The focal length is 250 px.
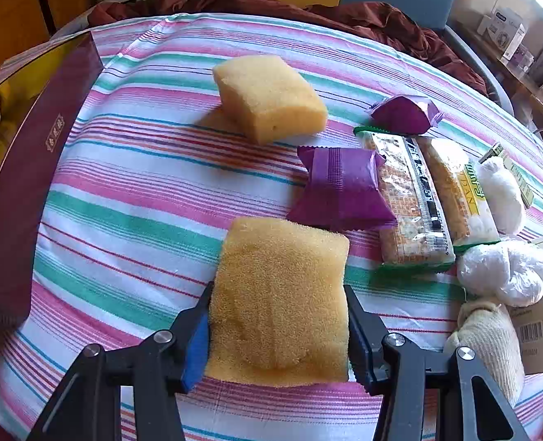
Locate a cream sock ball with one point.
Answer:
(489, 338)

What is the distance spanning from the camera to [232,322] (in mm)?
90

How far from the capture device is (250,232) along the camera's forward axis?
10.6 centimetres

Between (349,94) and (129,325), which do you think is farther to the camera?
(349,94)

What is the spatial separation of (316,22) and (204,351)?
410 mm

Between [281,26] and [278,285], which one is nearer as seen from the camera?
[278,285]

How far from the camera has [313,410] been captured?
0.322 feet

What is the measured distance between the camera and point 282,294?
3.56 inches

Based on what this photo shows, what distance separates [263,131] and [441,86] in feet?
0.94

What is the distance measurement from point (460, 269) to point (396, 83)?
0.21 metres

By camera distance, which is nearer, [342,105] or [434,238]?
[434,238]

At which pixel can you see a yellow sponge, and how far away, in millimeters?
(279, 256), 97 millimeters

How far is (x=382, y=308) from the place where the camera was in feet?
0.41

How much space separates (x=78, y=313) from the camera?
10.2 cm

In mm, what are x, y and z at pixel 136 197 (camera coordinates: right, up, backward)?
(-82, 14, -139)

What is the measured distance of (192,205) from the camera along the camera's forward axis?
141mm

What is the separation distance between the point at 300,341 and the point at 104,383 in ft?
0.23

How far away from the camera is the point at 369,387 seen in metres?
0.06

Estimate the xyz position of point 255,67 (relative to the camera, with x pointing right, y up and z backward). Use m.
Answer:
(-0.012, 0.104, -0.151)
